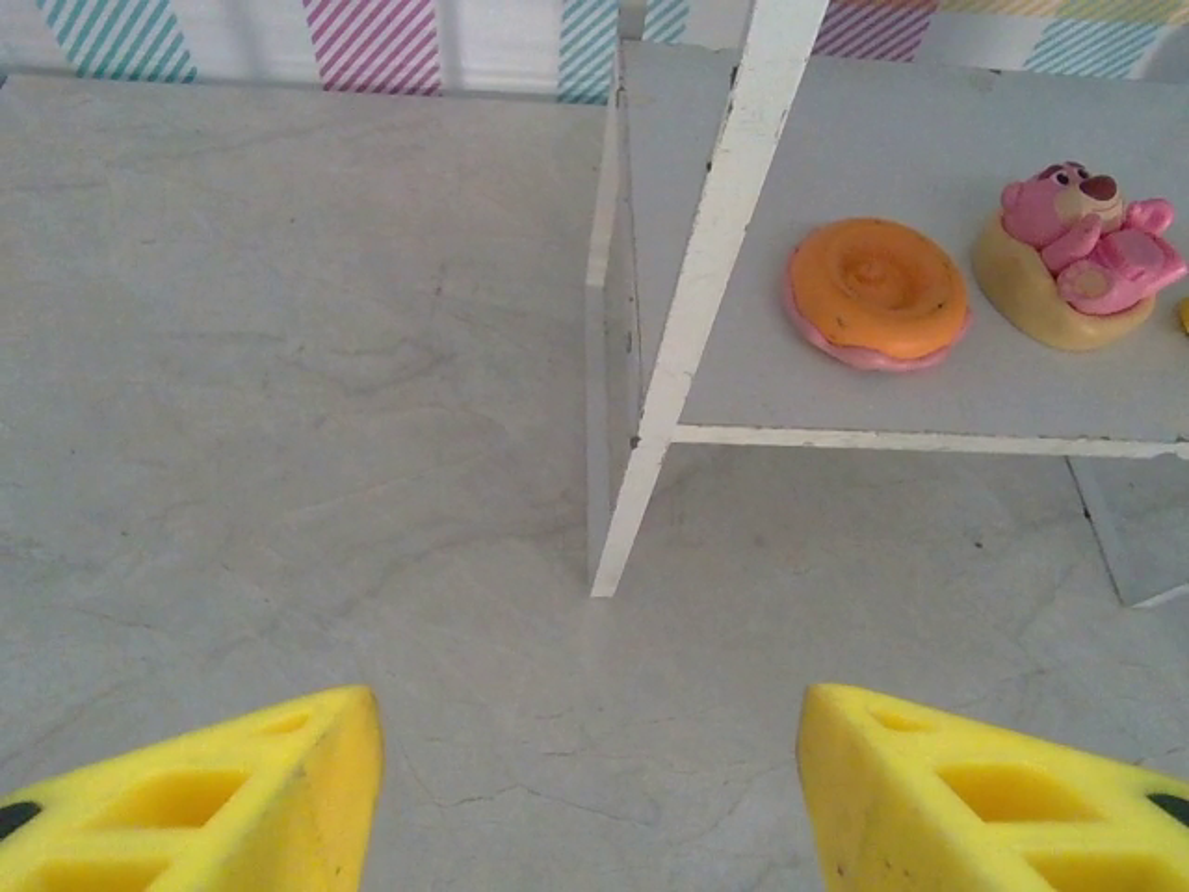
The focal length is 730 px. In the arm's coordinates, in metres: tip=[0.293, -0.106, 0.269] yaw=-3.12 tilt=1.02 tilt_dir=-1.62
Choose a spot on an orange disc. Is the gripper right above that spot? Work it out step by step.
Orange disc: pixel (877, 292)
Going straight down, the gripper lands at: (522, 847)
Gap right in the picture ≈ 0.102 m
Gap up in the picture ≈ 0.147 m
Picture right, in the arm's axes = (cos(yaw), sin(yaw)) = (cos(-3.12), sin(-3.12)) = (-1.000, -0.022)
Picture up, in the arm's axes = (-sin(yaw), cos(yaw)) = (0.022, -1.000)
Move = gap right × picture right + gap up × picture up = 0.102 × (-1.000, -0.022) + 0.147 × (0.022, -1.000) = (-0.099, -0.149) m
Goal = tip + move = (0.293, -0.106) + (-0.099, -0.149) = (0.194, -0.255) m
Length of the move = √((-0.099)² + (-0.149)²) = 0.179 m
Lined up (within 0.02 m)? 0.179 ≥ 0.02, so no
